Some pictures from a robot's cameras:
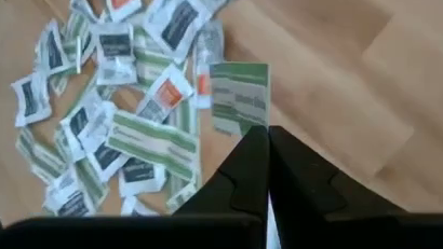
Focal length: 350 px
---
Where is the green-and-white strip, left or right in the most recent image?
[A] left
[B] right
[A] left
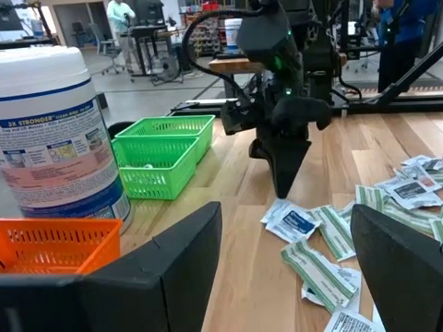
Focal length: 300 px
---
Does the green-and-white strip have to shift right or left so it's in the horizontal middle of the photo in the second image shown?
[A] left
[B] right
[A] left
